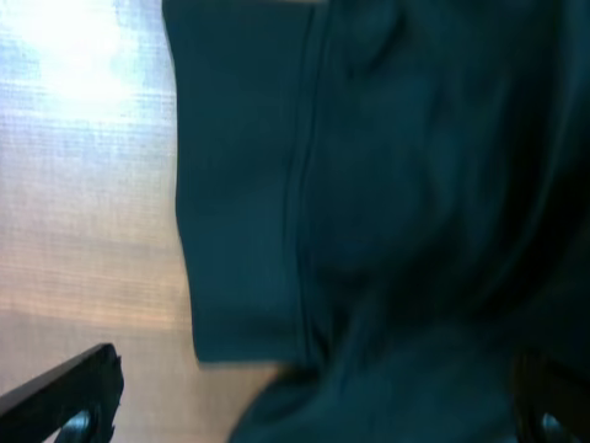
1. Give me the depth of the point at (358, 395). A rough figure will do.
~258 mm
2. Give me the depth of the point at (545, 298). A rough figure will do.
~239 mm
3. Give me the depth of the point at (336, 359). A rough figure will do.
~245 mm
4. Give me the depth of the point at (322, 346). A rough figure will do.
~243 mm
5. Give me the depth of the point at (9, 243). A rough figure will do.
~220 mm
6. Give me the depth of the point at (60, 70). A rough figure will do.
~192 mm
